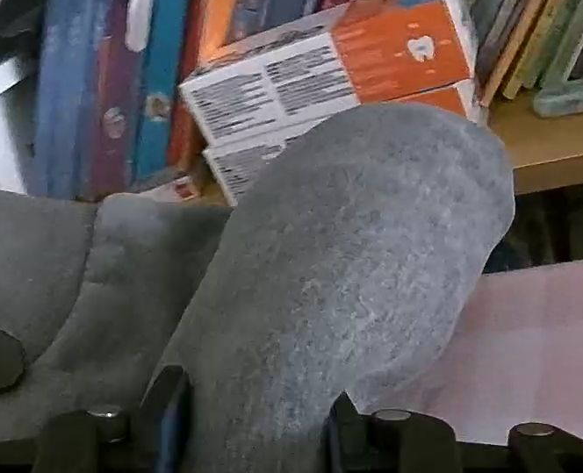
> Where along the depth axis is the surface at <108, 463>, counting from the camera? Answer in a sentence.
In camera coordinates, the surface at <108, 463> has a depth of 8.8 centimeters.
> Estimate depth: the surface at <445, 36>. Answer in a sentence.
The surface at <445, 36> lies at roughly 27.3 centimeters from the camera.
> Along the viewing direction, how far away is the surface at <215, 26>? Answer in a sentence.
The z-distance from the camera to the surface at <215, 26> is 35.9 centimeters.
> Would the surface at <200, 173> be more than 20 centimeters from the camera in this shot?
Yes
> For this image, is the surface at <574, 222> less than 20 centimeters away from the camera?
No
